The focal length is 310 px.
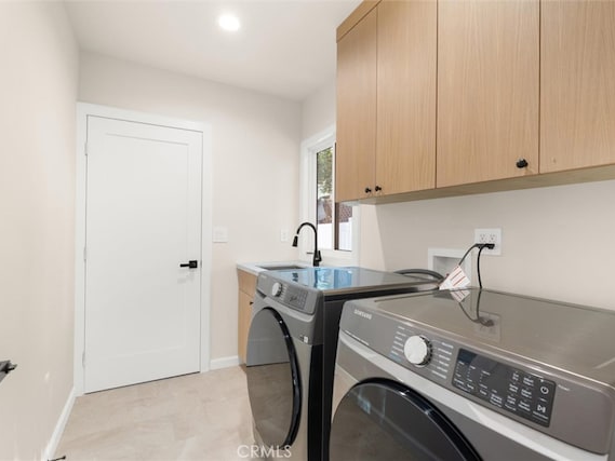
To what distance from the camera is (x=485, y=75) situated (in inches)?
40.2

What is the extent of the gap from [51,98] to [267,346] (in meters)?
1.70

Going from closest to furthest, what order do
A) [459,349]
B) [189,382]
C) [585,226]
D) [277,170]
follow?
[459,349], [585,226], [189,382], [277,170]

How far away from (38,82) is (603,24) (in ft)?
6.81

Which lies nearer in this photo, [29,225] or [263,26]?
[29,225]

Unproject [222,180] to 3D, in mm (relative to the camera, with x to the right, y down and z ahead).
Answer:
(-767, -447, 2809)

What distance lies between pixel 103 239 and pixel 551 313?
271 centimetres

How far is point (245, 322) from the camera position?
2659mm

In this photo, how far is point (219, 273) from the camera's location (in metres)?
2.80

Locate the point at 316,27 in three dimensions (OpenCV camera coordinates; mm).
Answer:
(56, -1313, 2021)

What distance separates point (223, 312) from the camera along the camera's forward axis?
281cm

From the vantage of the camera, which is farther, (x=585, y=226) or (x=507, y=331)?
(x=585, y=226)

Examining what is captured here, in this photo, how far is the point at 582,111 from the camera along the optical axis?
0.80 m

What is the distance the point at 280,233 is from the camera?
3.08m

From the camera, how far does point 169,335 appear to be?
2601mm

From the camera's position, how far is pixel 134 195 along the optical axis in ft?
8.13

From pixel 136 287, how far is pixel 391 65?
2.37 m

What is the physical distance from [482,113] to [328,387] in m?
1.09

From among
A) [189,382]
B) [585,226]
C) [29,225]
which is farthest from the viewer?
[189,382]

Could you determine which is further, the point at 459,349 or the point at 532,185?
the point at 532,185

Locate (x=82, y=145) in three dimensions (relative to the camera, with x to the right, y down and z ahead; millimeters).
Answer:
(-1663, -632, 2311)

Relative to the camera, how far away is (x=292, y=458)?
1255mm

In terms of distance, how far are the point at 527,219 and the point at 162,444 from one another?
86.7 inches
